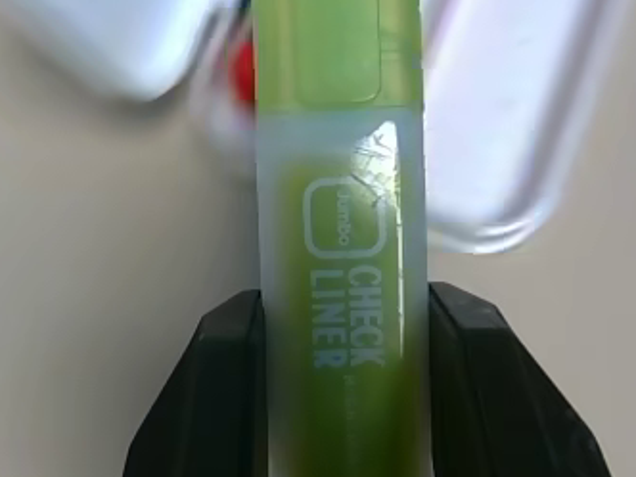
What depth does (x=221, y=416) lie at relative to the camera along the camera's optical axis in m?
0.083

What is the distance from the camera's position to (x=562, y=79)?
18.9 cm

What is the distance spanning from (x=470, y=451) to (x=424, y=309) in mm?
27

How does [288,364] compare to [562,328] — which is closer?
[288,364]

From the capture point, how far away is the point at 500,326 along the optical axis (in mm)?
99

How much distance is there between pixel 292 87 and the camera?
0.346ft

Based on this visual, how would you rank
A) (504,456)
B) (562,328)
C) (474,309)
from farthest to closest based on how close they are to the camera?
(562,328) → (474,309) → (504,456)

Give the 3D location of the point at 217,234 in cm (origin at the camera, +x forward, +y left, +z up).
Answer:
(18.4, 2.4, 0.1)

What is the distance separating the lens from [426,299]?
4.29 inches

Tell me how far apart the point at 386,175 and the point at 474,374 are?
0.030 m

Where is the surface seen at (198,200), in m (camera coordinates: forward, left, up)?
(0.186, 0.029, 0.009)

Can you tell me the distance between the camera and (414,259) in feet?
0.352

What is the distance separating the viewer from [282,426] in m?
0.106

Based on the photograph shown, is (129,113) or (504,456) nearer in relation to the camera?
(504,456)

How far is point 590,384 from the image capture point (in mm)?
172

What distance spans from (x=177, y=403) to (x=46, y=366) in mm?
102

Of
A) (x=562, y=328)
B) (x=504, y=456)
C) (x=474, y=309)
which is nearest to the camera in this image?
(x=504, y=456)

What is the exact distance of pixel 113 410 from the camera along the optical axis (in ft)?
0.567

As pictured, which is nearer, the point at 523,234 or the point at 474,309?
the point at 474,309

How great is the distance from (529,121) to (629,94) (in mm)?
27

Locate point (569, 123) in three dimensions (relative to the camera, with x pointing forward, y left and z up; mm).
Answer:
(187, -61, 28)

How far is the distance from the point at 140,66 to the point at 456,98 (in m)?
0.076

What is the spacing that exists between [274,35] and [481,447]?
0.061 m
